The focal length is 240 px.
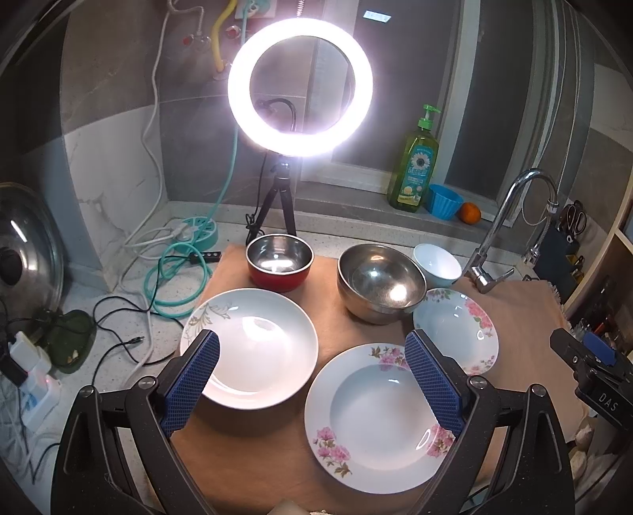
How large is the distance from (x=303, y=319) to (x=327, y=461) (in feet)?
0.626

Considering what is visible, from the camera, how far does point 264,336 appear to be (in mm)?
325

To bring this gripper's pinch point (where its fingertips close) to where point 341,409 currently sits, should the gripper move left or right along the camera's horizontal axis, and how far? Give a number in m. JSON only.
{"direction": "right", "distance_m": 0.034}

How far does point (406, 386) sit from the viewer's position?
0.906ft

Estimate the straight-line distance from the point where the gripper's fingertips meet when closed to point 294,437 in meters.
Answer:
0.192

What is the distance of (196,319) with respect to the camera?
1.002 feet

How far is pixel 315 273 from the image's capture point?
44.5 centimetres

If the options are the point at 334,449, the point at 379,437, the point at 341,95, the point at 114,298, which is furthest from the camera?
the point at 341,95

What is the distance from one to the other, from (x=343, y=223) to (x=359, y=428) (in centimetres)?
46.3

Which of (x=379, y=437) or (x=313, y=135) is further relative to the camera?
(x=313, y=135)

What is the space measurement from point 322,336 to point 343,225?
0.331 m

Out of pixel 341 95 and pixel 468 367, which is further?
pixel 341 95

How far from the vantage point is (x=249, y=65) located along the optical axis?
0.868 ft

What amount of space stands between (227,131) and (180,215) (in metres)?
0.270

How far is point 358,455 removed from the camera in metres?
0.205

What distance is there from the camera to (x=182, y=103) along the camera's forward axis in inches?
16.19

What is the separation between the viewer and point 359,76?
33.3 centimetres

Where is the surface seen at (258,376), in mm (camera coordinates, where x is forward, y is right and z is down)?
(279, -68, 143)

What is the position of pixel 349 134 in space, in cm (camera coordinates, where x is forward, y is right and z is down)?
(40.7, 7.0, -24.2)

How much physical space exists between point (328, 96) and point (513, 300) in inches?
27.14

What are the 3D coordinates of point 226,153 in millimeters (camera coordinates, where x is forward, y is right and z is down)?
(502, -200, -257)

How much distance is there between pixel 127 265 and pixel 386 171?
70.4 cm

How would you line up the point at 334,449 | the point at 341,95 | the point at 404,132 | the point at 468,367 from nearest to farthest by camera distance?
the point at 334,449 < the point at 468,367 < the point at 341,95 < the point at 404,132

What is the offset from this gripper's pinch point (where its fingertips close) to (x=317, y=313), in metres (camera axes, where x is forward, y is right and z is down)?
(0.240, 0.007, 0.044)

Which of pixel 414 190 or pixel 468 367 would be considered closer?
pixel 468 367

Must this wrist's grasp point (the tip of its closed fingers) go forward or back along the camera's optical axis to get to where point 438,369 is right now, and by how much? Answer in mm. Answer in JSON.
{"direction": "back", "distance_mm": 53}

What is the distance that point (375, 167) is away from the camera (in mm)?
636
